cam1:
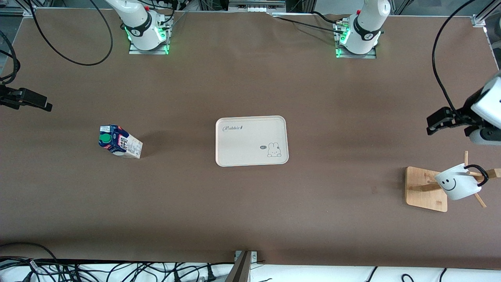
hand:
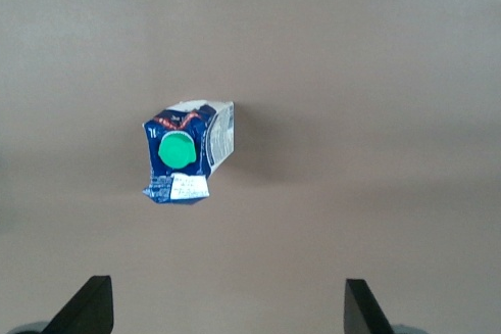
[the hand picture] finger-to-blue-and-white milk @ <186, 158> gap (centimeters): 20
